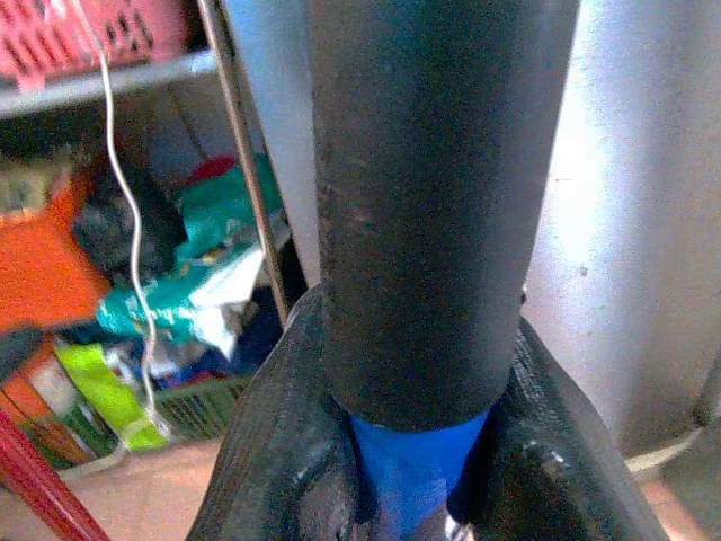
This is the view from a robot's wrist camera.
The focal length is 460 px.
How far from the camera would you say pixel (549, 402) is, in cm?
6.1 cm.
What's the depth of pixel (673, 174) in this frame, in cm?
47.7 cm.
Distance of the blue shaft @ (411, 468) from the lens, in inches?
2.4 in.
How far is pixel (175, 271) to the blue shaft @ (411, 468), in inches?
31.9 in.
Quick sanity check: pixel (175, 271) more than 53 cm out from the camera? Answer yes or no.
Yes.
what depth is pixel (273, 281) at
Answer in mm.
802 mm.
